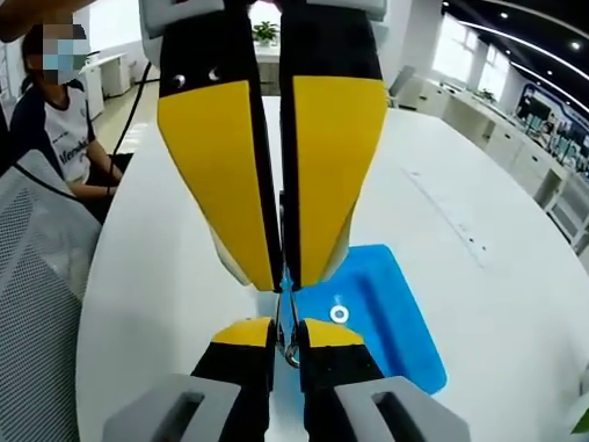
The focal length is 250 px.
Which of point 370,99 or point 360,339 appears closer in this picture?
point 370,99

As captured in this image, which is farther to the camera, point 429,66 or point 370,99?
point 429,66

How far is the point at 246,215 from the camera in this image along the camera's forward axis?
0.050m

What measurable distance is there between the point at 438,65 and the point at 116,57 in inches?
217.13

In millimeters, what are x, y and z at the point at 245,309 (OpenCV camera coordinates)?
(-50, 91, 239)

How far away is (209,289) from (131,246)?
0.125m

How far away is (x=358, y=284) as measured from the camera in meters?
0.275

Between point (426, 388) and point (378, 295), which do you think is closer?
point (426, 388)

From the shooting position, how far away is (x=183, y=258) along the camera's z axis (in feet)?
0.887

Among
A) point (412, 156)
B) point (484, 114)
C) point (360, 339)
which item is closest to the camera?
point (360, 339)

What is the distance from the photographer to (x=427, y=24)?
8.887ft

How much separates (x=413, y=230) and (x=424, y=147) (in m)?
0.397

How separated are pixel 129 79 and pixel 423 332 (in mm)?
4817

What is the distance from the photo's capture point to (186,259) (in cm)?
27.0

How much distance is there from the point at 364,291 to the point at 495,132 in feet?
9.019

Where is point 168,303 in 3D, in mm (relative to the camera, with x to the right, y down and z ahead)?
(-132, 89, 226)

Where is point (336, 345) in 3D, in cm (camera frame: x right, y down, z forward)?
(1.6, 4.6, 8.1)

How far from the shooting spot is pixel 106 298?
0.681ft

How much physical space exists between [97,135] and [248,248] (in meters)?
2.992

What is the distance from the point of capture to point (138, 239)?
276mm

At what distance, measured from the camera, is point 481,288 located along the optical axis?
287 millimetres

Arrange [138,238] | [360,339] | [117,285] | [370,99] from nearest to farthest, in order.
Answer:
[370,99] < [360,339] < [117,285] < [138,238]

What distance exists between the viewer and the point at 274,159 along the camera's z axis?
45.1 centimetres
